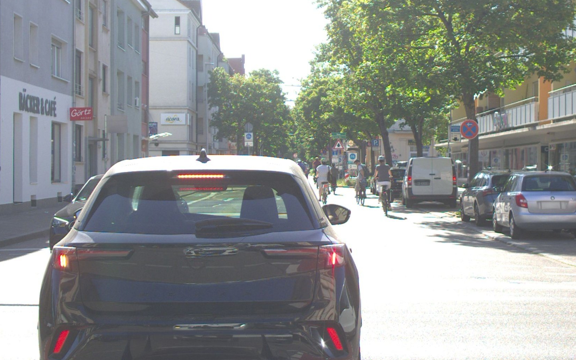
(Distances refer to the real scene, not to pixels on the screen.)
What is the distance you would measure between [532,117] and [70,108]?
22.9 meters

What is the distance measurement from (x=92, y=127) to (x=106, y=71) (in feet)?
12.2

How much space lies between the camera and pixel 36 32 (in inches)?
1423

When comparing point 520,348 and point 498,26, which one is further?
point 498,26

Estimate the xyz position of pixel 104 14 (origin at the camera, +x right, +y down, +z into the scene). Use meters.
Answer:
(-7.59, -6.80, 49.72)

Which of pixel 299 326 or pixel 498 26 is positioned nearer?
pixel 299 326

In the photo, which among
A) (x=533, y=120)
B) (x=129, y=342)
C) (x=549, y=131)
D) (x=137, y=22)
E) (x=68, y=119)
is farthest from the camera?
(x=137, y=22)

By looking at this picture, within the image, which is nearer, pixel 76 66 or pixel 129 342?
pixel 129 342

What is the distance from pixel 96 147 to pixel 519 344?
38.7m

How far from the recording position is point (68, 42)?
42.0 meters

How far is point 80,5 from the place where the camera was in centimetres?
4319

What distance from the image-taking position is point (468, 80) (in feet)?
120

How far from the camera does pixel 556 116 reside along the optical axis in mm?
51417

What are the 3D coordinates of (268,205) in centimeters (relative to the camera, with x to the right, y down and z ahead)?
(-11, 14, 643)

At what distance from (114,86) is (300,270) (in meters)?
46.3

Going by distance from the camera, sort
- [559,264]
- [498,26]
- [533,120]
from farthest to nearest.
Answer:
[533,120]
[498,26]
[559,264]

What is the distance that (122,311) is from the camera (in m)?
6.16

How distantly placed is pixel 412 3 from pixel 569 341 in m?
26.3

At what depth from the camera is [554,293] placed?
46.2 ft

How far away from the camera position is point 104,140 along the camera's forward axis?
4942 centimetres

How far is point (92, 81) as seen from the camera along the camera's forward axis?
154 feet

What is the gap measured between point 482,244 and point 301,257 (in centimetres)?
1903

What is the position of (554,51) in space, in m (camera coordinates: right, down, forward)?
(8.00, -3.83, 36.13)
